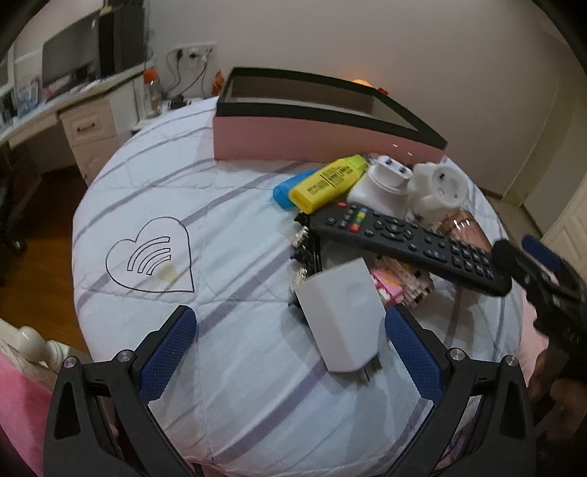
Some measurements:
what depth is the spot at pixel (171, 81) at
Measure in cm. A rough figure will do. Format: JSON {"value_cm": 93}
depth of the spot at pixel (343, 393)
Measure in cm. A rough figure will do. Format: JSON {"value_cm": 9}
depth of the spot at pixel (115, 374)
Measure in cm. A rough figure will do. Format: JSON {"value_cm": 5}
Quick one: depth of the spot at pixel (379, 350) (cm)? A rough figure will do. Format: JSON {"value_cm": 10}
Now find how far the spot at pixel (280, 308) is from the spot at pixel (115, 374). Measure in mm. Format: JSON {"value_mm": 91}
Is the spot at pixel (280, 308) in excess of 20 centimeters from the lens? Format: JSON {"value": false}
